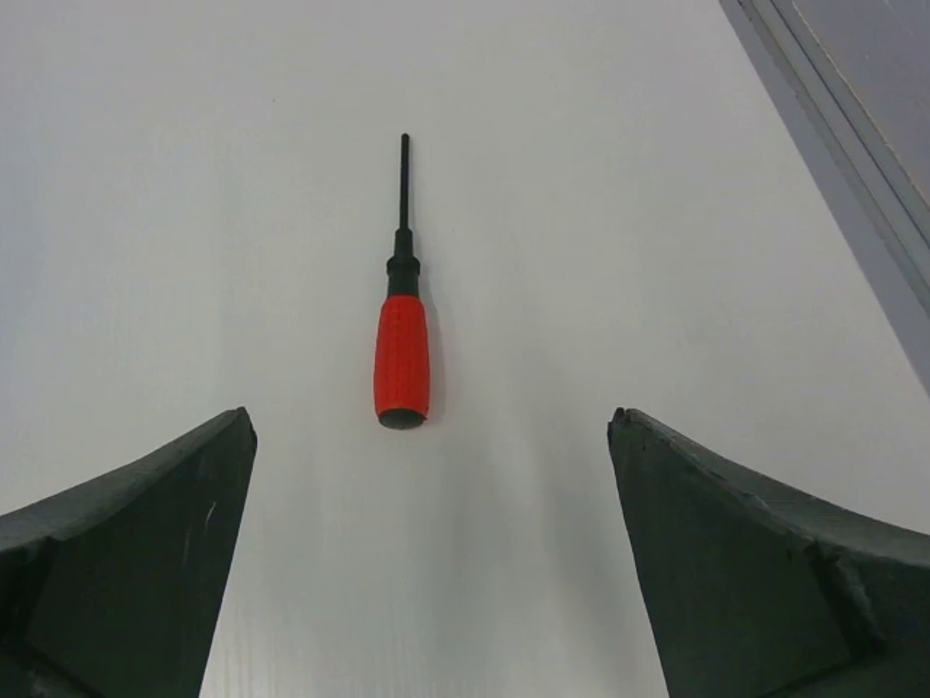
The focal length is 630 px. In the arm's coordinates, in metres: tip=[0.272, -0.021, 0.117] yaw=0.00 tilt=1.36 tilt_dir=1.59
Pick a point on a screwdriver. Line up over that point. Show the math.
Screwdriver: pixel (403, 313)
Spot straight below the gripper: (457, 518)
Offset right in the image ~ -0.021 m
Offset up in the image ~ 0.082 m
Image right, in the arm's axes = (cos(yaw), sin(yaw)) = (cos(0.00), sin(0.00)) = (1.000, 0.000)
Image up, in the arm's axes = (-sin(yaw), cos(yaw)) = (0.000, 1.000)
Move = offset right * image right + offset up * image up = -0.021 * (1.000, 0.000) + 0.082 * (0.000, 1.000) = (-0.021, 0.082) m
New position = tip + move = (0.272, -0.021) + (-0.021, 0.082) = (0.251, 0.061) m
Length of the move = sqrt((-0.021)**2 + 0.082**2) = 0.085 m
Lined up already (within 0.02 m)? 0.085 >= 0.02, so no
